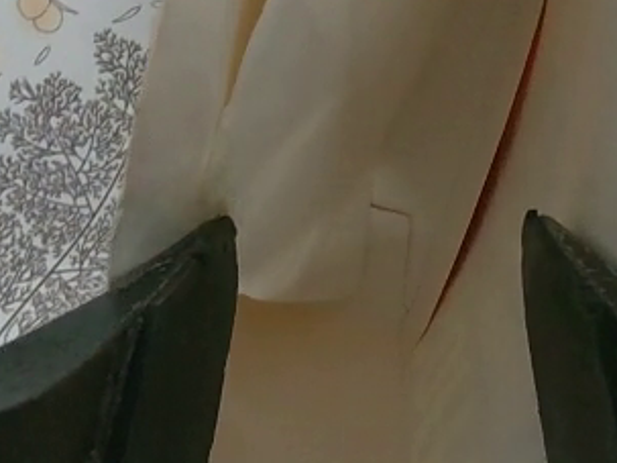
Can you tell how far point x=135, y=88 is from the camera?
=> The camera is 24 cm from point x=135, y=88.
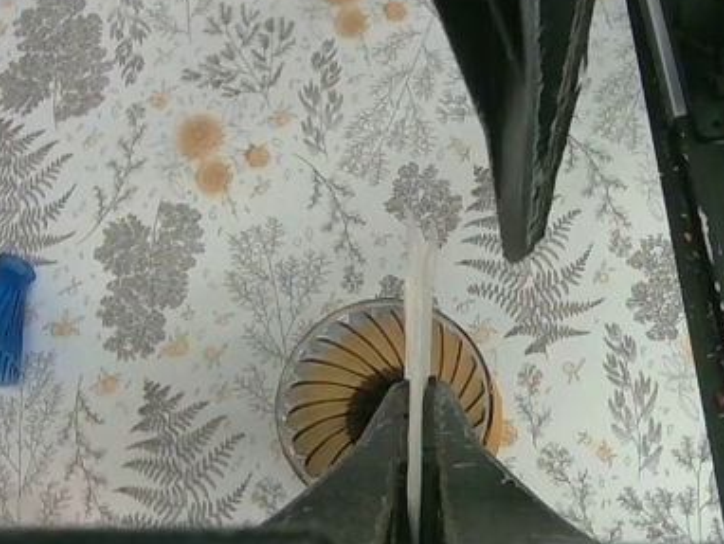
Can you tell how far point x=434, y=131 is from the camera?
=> The camera is 60 cm from point x=434, y=131.
